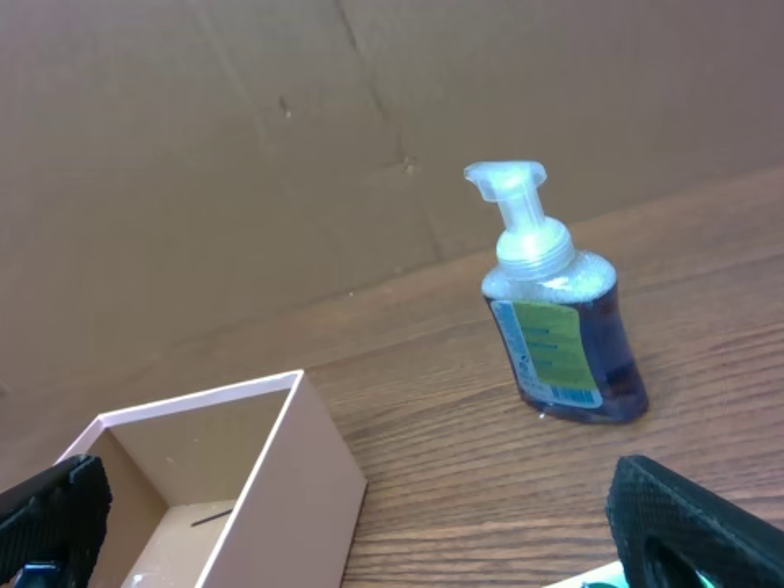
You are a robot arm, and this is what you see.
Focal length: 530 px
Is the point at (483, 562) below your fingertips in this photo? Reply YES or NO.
YES

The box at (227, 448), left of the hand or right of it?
left

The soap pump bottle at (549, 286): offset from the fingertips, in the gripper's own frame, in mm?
right by 110, then down by 50, then forward by 202

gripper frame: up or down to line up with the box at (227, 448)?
down

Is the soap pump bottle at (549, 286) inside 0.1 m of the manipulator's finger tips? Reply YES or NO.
NO

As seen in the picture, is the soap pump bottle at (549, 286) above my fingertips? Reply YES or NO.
YES

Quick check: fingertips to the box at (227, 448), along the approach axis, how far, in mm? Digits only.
227

